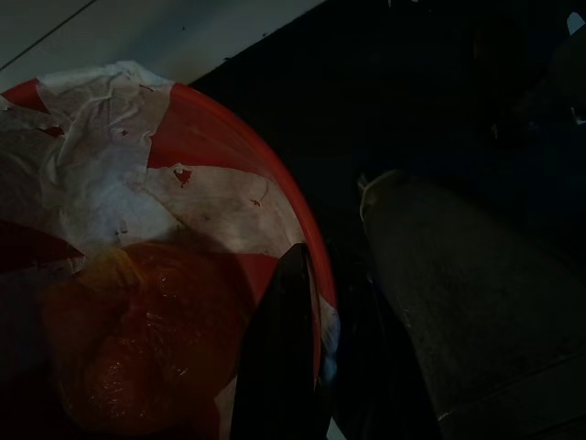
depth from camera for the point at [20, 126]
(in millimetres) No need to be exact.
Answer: ~105 mm
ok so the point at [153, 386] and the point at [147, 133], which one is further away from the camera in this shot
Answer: The point at [153, 386]
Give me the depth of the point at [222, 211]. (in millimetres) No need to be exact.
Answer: ~136 mm
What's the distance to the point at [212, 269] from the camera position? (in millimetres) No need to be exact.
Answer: ~141 mm
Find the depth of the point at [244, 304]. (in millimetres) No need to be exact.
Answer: ~144 mm
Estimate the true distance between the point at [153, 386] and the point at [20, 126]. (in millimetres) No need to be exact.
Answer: ~98 mm
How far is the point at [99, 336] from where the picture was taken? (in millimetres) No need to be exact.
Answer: ~137 mm
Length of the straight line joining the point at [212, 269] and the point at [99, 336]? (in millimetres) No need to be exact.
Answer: ~48 mm
